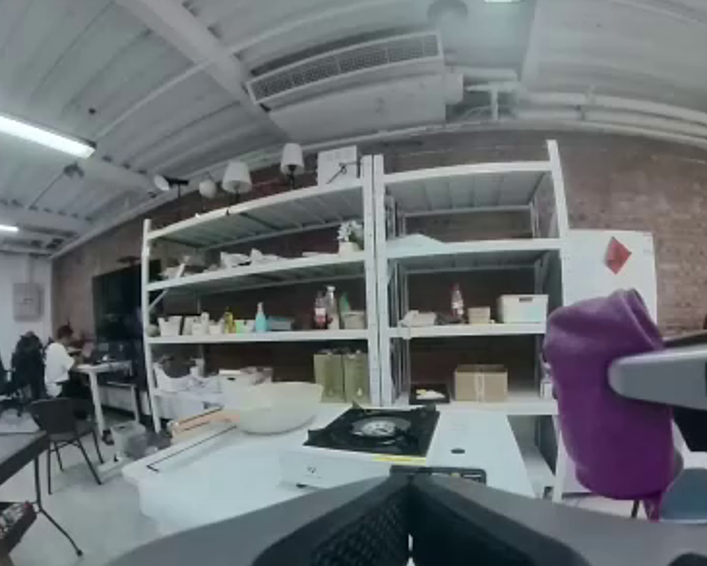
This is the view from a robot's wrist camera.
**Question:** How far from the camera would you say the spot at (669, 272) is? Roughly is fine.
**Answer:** 58 in from the camera.

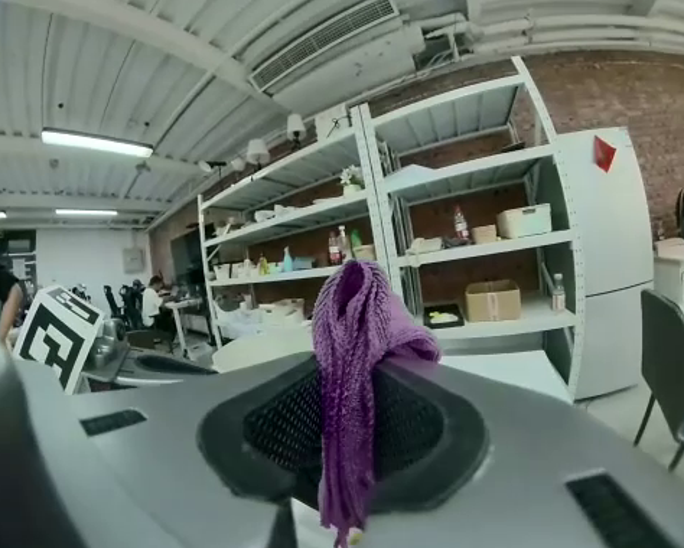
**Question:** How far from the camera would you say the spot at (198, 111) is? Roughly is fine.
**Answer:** 69 in from the camera.

